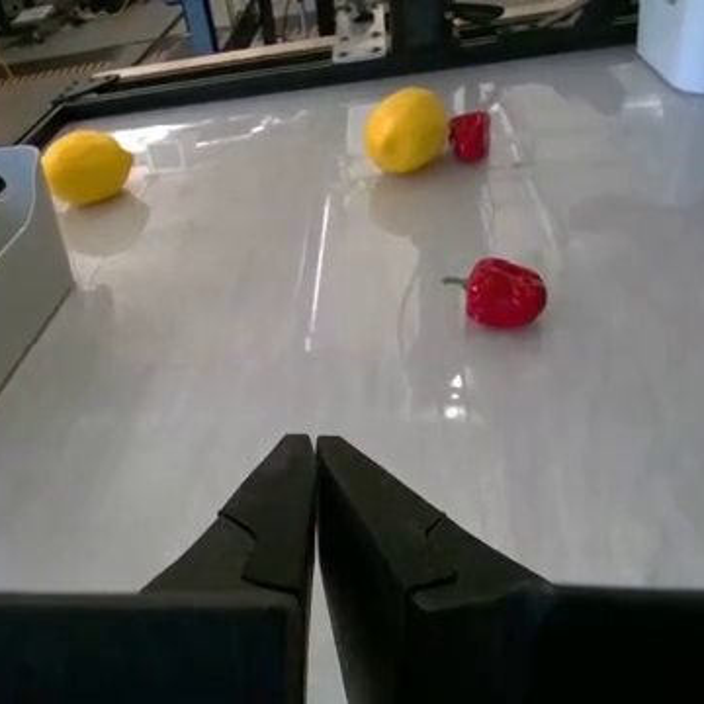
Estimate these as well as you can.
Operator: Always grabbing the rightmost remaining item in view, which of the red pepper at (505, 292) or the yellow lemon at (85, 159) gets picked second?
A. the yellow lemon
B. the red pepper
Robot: A. the yellow lemon
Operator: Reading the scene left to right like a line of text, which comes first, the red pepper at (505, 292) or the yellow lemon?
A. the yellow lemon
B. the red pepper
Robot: A. the yellow lemon
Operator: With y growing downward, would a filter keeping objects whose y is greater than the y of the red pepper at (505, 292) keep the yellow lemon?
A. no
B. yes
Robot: A. no
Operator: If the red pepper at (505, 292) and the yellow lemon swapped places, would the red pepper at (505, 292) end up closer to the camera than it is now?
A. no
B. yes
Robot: A. no
